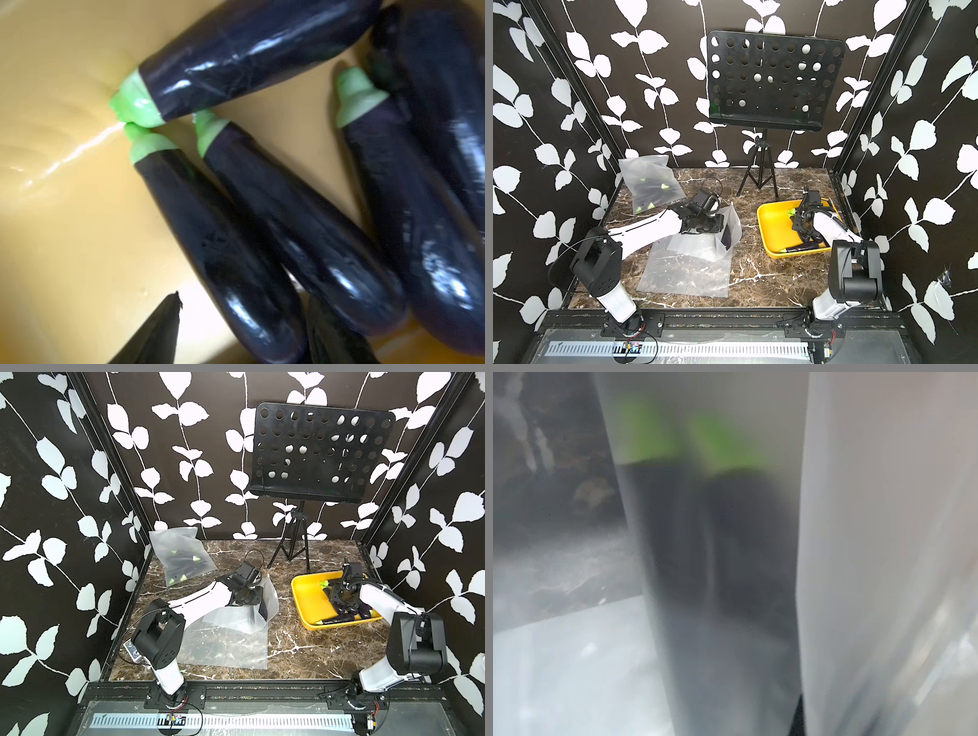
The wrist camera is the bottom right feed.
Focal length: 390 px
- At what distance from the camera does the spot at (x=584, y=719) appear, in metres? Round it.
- About 0.18 metres.
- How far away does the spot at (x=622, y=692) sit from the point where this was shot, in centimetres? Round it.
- About 18 centimetres.
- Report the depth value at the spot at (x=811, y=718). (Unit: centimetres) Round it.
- About 9 centimetres.
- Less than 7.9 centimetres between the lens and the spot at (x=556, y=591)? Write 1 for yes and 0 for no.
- 0
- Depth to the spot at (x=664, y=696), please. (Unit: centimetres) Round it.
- About 18 centimetres.
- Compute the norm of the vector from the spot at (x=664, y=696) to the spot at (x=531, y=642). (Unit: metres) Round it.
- About 0.05 metres.
